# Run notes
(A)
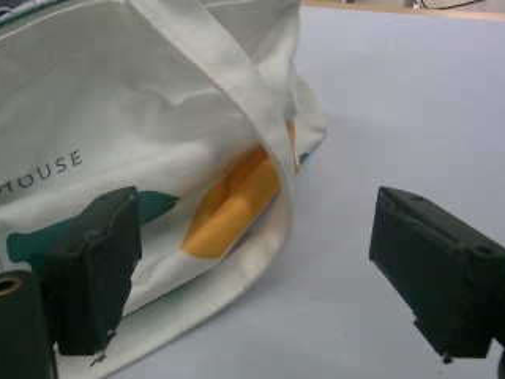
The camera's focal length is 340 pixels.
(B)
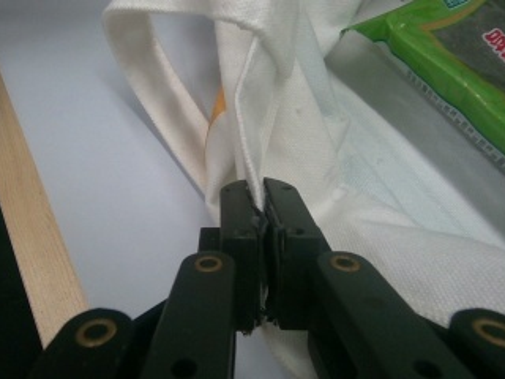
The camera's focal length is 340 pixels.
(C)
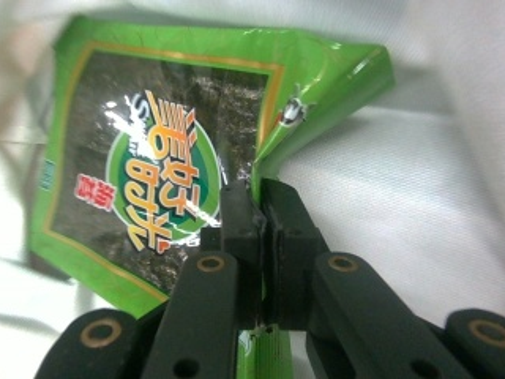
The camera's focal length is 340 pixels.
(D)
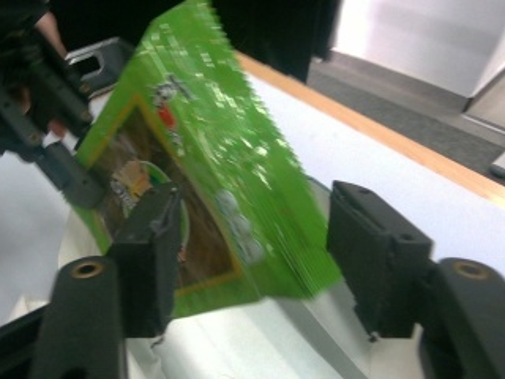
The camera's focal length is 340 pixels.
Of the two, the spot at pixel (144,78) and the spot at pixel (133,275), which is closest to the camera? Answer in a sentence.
Between the spot at pixel (144,78) and the spot at pixel (133,275), the one closer to the camera is the spot at pixel (133,275).
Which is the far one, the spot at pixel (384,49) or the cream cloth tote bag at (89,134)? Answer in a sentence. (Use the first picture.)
For the spot at pixel (384,49) versus the cream cloth tote bag at (89,134), the deeper object is the spot at pixel (384,49).
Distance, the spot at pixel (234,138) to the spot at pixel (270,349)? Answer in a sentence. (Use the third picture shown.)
A straight line from the spot at pixel (234,138) to the spot at pixel (270,349) would be 0.056 metres long.
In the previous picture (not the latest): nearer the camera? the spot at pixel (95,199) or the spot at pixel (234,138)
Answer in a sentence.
Comparing the spot at pixel (95,199) with the spot at pixel (234,138), the nearer to the camera is the spot at pixel (234,138).
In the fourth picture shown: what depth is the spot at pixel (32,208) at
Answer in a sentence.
The spot at pixel (32,208) sits 0.376 metres from the camera.
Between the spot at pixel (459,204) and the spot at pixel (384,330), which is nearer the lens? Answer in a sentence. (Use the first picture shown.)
The nearer to the camera, of the spot at pixel (384,330) and the spot at pixel (459,204), is the spot at pixel (384,330).
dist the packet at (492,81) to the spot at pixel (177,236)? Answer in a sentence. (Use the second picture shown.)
Going straight from the packet at (492,81) to the spot at pixel (177,236) covers 0.145 metres.
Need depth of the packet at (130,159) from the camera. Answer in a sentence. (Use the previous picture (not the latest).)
Relative to the camera, the packet at (130,159) sits at a depth of 0.108 metres.
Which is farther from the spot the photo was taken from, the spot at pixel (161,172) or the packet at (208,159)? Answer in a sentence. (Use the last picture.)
Between the spot at pixel (161,172) and the packet at (208,159), the more distant from the lens is the spot at pixel (161,172).
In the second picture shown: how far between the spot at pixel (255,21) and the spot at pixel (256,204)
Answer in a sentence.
Going straight from the spot at pixel (255,21) to the spot at pixel (256,204) covers 0.053 metres.
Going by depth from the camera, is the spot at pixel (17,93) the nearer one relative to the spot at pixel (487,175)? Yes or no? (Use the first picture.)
yes
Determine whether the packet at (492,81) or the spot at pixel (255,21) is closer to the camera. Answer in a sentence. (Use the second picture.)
Of the spot at pixel (255,21) and the packet at (492,81), the one nearer the lens is the spot at pixel (255,21).
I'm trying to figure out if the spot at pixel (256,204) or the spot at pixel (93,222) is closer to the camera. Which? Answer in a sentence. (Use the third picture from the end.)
Of the spot at pixel (256,204) and the spot at pixel (93,222), the camera is closer to the spot at pixel (256,204).
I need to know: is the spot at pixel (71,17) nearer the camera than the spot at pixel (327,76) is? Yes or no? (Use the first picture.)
yes
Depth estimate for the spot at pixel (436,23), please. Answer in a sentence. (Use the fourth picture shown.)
Measured from the camera, the spot at pixel (436,23) is 1.498 metres away.
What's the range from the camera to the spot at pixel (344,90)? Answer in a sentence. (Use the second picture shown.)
From where the picture was taken, the spot at pixel (344,90) is about 0.171 metres away.
